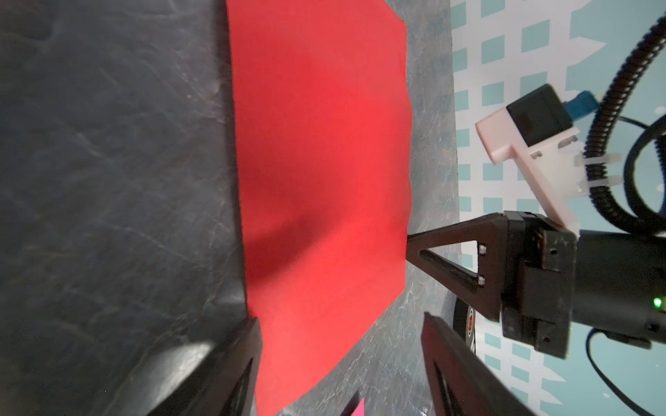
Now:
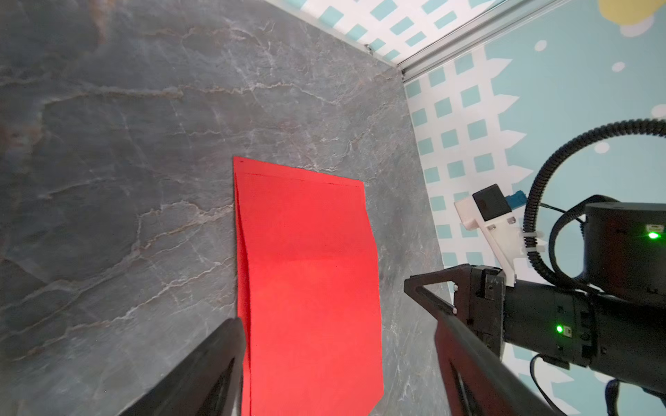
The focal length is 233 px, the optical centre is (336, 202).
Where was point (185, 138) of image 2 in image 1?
out of view
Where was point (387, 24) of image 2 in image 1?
out of view
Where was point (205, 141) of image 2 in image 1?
out of view
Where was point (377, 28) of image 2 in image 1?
out of view
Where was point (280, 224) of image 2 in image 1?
out of view
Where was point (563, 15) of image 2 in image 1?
out of view
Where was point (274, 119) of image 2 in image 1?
out of view
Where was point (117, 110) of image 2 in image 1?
out of view
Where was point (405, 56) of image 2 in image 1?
out of view
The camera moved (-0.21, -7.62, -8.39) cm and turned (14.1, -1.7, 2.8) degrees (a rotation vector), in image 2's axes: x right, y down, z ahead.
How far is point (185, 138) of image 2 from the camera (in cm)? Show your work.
Same point in image 1: out of view, so can't triangulate
Depth ≈ 13.9 cm
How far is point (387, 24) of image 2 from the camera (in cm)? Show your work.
Same point in image 1: out of view, so can't triangulate
Depth ≈ 34.7 cm
